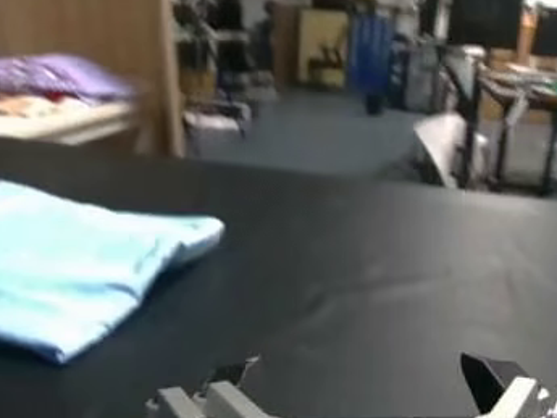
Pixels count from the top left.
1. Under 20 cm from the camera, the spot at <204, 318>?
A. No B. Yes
A
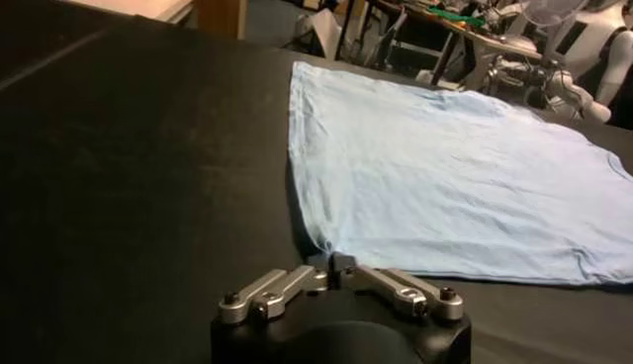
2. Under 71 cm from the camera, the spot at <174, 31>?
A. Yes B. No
A
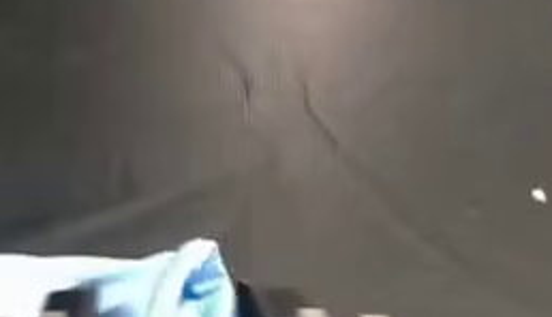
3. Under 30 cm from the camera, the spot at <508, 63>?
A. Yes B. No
B
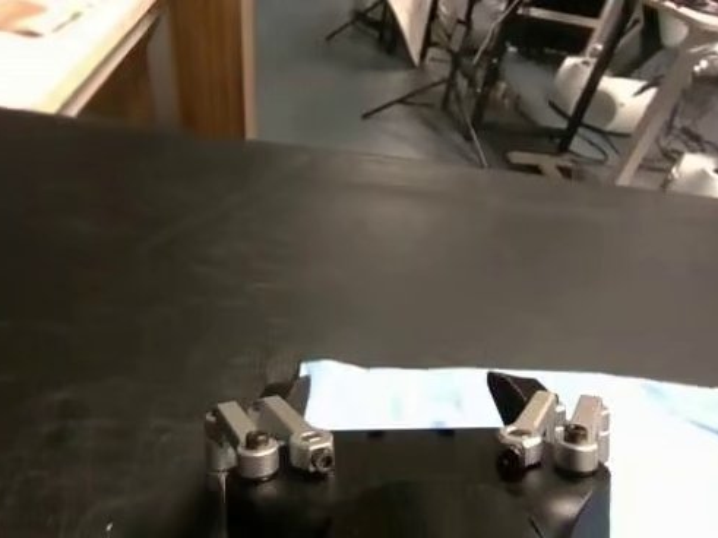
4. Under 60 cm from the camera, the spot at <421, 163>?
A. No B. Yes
B
